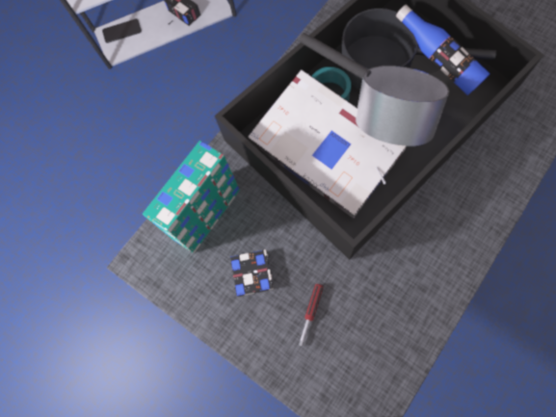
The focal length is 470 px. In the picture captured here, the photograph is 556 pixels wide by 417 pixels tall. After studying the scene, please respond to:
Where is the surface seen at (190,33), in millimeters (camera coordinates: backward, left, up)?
(-2048, 373, 752)

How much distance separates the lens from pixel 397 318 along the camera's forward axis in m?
0.966

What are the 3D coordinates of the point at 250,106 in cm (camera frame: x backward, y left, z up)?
(-106.0, 6.1, 22.8)

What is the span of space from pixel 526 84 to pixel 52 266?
5.413 feet

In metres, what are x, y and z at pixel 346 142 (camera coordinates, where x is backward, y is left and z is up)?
(-0.996, -0.146, 0.141)

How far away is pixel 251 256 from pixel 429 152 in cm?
46.7

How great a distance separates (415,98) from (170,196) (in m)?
0.554

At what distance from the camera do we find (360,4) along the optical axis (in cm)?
109.4

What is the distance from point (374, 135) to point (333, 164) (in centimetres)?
11.2

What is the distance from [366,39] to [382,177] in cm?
40.6

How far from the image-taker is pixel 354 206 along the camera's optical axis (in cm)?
97.2

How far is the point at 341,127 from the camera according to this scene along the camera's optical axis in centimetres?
100.3

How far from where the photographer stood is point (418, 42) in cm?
100.4

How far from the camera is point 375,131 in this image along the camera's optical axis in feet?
3.011

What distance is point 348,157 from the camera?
0.990m

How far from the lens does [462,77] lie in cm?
97.1

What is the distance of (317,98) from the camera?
1019 millimetres
